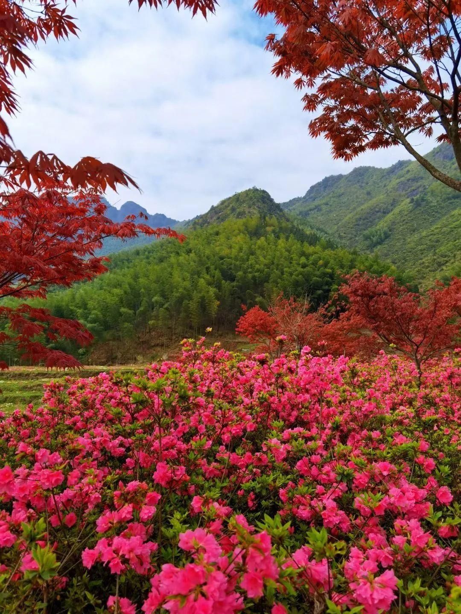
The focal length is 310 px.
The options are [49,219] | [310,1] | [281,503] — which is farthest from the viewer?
[49,219]

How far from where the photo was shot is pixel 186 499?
1890 millimetres

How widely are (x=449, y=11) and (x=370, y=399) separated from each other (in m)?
3.18

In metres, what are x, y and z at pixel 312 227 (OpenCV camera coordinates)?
(19.97, -19.45, 75.56)

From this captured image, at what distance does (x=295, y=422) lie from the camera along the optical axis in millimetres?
3002

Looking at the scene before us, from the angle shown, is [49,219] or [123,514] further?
[49,219]

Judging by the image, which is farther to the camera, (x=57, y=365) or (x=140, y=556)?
(x=57, y=365)

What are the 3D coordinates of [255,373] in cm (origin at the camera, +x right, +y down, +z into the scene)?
(24, 67, 308)

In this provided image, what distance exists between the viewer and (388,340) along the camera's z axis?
6.59 metres

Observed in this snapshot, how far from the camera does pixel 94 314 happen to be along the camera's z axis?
2228cm

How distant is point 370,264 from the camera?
32.4m

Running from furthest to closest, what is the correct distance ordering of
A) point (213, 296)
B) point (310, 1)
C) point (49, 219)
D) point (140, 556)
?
point (213, 296) → point (49, 219) → point (310, 1) → point (140, 556)

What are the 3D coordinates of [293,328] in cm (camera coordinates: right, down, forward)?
(203, 71, 1002)

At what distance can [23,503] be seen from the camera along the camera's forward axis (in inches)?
50.8

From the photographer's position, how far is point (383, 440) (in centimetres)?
259

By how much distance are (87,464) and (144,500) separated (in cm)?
58

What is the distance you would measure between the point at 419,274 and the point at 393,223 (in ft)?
93.8

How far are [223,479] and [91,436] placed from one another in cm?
112

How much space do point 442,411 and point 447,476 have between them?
167 centimetres

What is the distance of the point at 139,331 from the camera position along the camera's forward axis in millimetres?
24875

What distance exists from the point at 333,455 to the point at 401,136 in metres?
3.04

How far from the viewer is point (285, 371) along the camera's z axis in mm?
3016

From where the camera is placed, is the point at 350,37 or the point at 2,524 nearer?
the point at 2,524
